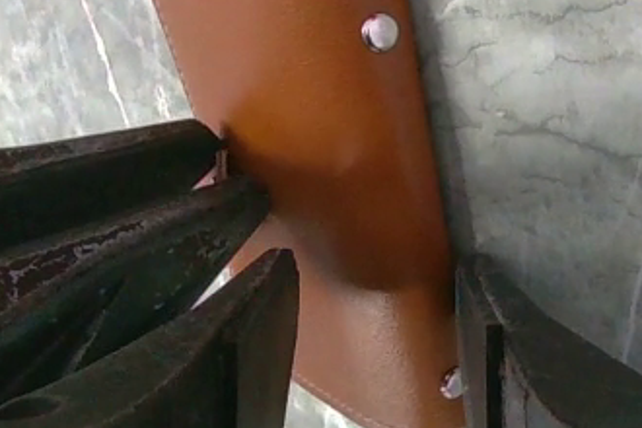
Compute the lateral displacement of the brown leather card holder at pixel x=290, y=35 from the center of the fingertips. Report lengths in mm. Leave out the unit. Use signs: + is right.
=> -18
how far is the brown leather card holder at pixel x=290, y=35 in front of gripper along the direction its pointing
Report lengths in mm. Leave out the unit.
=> 22
